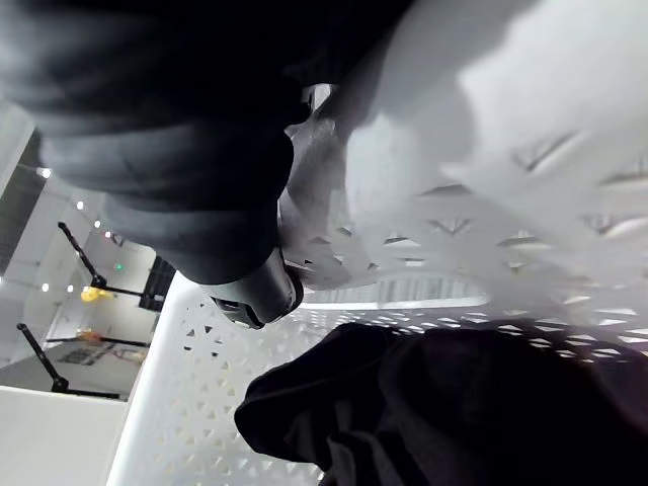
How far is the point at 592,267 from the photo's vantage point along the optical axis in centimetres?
6.2

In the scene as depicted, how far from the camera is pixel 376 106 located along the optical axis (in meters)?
0.051

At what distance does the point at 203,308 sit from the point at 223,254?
0.520ft

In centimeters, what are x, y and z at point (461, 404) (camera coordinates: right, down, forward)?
(4.8, 5.0, 10.1)

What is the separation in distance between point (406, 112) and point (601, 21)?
2.4 cm

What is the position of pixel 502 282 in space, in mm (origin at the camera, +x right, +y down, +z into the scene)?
(50, 7, 81)

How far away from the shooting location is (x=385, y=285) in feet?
0.395

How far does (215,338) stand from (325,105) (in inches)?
7.28

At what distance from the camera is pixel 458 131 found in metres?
0.046

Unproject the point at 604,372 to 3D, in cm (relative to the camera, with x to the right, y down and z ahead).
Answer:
(9.9, 4.0, 10.3)

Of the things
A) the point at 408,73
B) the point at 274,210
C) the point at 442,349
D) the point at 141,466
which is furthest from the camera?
the point at 141,466

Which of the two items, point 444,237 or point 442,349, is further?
point 442,349

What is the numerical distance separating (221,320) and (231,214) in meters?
0.172

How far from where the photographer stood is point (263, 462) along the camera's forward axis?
0.202m

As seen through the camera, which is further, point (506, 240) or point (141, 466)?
point (141, 466)

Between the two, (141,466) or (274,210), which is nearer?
(274,210)

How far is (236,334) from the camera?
8.50 inches

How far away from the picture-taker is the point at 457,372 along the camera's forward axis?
10.9 centimetres

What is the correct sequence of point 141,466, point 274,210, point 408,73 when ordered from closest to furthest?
point 408,73, point 274,210, point 141,466

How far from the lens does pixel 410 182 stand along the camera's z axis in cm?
5.7

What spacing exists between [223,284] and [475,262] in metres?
0.063

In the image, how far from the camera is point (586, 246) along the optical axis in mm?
57

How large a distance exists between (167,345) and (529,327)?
0.191 metres
